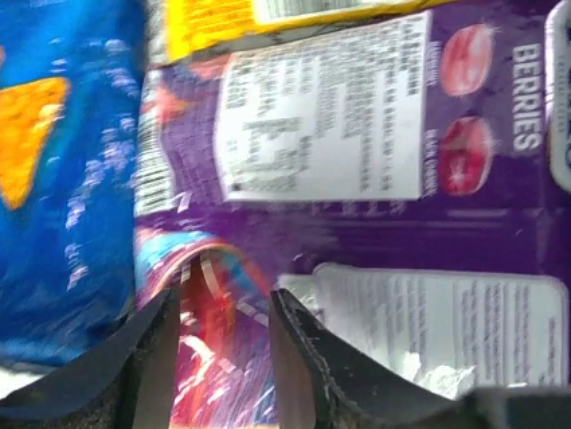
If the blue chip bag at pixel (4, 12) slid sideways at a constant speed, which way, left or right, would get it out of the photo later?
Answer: right
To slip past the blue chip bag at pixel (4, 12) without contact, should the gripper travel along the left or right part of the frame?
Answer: right
